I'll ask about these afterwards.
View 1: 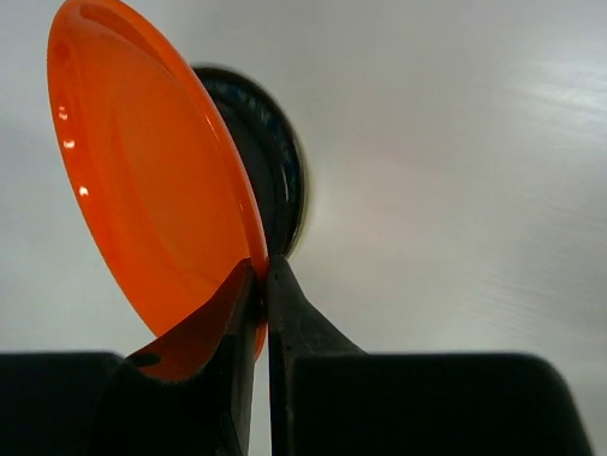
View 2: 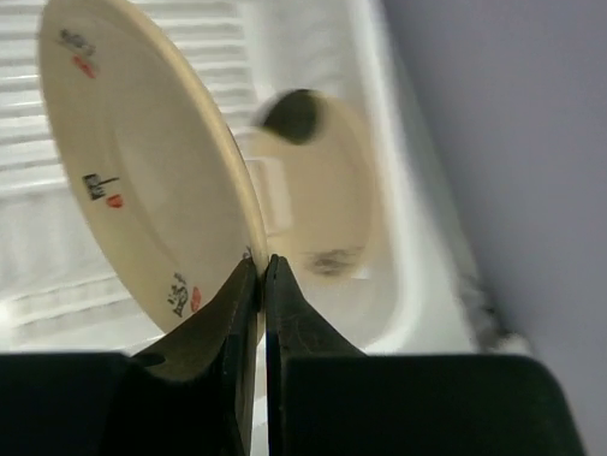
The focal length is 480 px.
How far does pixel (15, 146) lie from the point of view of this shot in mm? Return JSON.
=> {"answer_mm": 348}
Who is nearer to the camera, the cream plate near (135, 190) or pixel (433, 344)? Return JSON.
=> {"answer": "cream plate near (135, 190)"}
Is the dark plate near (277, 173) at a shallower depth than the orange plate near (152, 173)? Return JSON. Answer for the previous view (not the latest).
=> {"answer": false}
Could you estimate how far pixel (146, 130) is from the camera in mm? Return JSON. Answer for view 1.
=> {"answer_mm": 192}
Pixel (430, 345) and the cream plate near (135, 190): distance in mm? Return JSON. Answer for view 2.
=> {"answer_mm": 401}
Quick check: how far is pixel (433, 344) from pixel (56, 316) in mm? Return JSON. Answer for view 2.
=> {"answer_mm": 372}
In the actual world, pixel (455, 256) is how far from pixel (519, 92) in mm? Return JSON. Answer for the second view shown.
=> {"answer_mm": 204}
